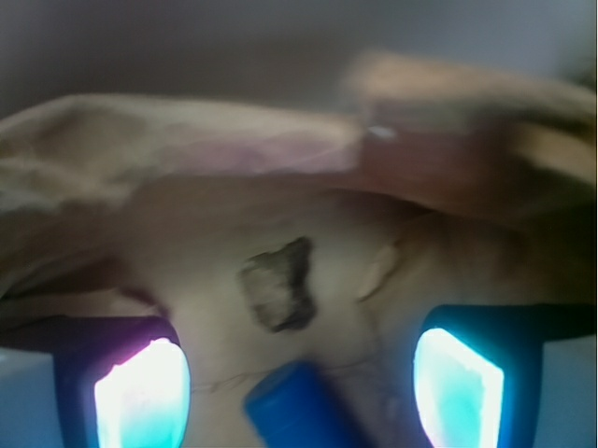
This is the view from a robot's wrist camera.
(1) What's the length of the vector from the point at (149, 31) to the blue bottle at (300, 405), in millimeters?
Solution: roughly 215 millimeters
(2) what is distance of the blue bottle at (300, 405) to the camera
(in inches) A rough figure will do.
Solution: 5 inches.
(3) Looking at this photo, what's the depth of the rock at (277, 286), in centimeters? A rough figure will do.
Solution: Maybe 12 centimeters.
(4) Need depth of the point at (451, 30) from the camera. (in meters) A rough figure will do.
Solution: 0.16 meters or so.
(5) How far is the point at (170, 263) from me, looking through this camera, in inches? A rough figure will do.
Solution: About 6 inches from the camera.
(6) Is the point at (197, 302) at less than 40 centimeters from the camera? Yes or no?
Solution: Yes.
